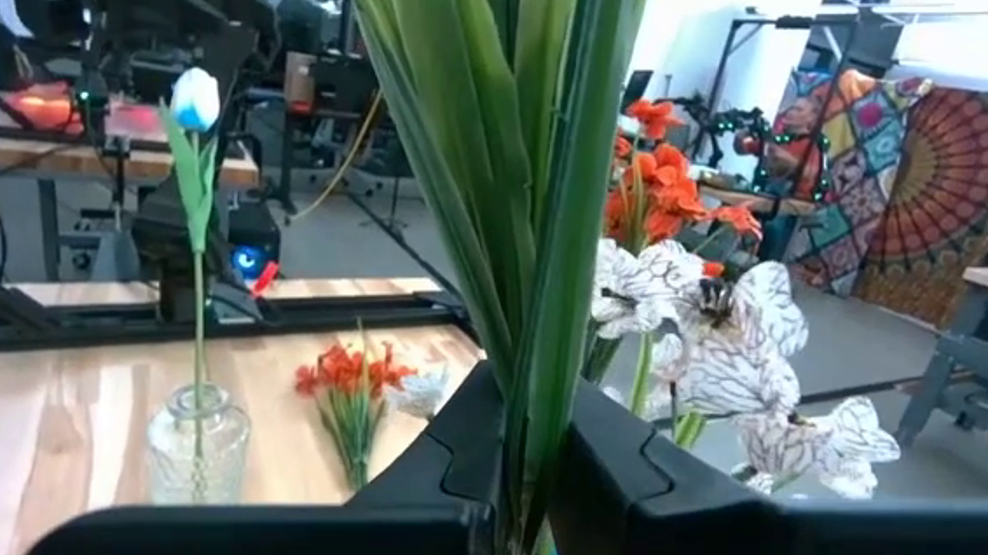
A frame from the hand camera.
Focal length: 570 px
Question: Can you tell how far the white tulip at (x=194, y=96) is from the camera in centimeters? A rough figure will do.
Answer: 42

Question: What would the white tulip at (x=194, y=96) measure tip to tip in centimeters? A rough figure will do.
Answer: 5

